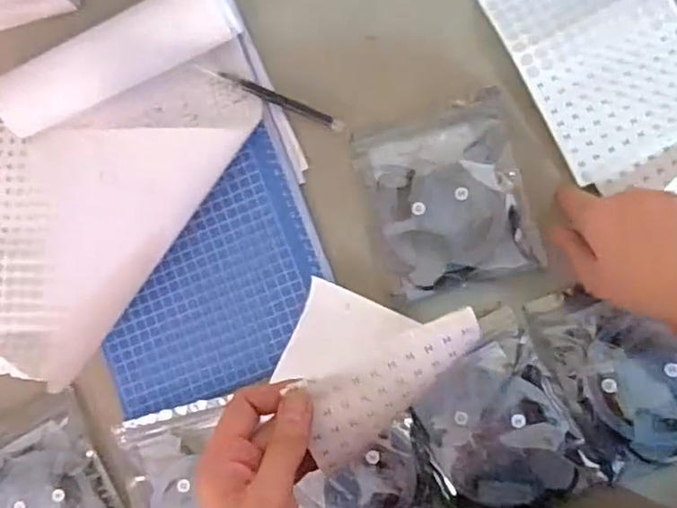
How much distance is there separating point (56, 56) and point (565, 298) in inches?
18.07

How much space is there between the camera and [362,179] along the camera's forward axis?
52.5cm

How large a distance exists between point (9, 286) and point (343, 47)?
1.196 ft

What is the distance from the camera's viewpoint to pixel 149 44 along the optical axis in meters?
0.53

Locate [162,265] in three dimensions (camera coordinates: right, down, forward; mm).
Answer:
(-151, 10, 538)

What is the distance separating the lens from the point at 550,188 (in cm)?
50.1

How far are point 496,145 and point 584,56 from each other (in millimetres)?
96

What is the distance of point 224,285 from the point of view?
21.09 inches

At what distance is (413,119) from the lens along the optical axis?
0.53 m

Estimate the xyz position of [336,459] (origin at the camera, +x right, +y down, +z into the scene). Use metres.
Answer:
(-0.001, 0.129, 0.395)

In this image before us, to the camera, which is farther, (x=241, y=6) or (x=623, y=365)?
(x=241, y=6)

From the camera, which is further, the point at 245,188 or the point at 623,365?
the point at 245,188

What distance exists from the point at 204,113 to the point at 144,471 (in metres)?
0.31

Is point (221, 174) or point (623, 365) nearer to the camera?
point (623, 365)

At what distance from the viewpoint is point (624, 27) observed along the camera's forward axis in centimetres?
49.1

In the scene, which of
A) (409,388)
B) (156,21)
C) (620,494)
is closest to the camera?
(409,388)

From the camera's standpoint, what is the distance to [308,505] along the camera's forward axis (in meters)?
0.51

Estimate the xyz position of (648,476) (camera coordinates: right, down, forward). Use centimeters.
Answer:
(23.3, 16.7, 47.3)

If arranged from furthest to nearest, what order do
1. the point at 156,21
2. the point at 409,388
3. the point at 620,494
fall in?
the point at 156,21
the point at 620,494
the point at 409,388

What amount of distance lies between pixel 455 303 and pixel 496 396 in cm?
7.8

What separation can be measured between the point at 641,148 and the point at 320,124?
0.838 feet

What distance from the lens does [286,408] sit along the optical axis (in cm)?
37.1

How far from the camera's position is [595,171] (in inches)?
19.39
